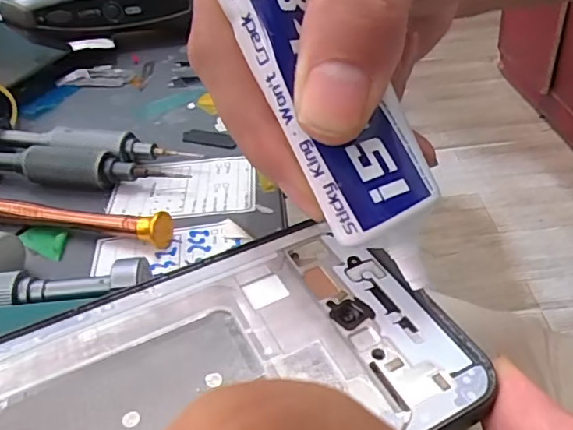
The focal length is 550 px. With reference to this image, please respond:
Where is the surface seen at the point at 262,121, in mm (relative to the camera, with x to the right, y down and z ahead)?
(-6, -24, 142)

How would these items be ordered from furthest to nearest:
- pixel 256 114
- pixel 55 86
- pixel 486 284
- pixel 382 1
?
pixel 486 284 > pixel 55 86 > pixel 256 114 > pixel 382 1

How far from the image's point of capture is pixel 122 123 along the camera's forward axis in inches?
11.18

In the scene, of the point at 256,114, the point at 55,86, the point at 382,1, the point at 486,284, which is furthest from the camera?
the point at 486,284

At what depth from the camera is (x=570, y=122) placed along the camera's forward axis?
141.3 centimetres

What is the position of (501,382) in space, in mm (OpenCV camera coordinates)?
(50, 39, 127)

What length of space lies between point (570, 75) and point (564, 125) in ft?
0.46

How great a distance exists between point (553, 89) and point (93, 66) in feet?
4.71

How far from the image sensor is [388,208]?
132 mm

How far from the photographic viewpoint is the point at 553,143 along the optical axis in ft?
4.81

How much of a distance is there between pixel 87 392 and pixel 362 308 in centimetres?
7.1

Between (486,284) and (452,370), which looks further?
(486,284)

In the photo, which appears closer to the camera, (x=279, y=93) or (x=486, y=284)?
(x=279, y=93)

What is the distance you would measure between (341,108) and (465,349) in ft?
0.22

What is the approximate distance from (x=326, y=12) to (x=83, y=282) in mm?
115

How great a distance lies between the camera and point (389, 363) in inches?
5.35

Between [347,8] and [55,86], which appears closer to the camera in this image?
[347,8]

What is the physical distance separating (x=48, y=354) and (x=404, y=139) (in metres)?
0.10

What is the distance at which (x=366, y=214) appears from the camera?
13.3 cm

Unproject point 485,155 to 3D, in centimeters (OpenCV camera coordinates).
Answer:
(54.1, -16.2, 146.8)

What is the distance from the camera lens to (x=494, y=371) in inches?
5.14

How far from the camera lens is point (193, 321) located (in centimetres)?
15.0

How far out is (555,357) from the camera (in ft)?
1.31
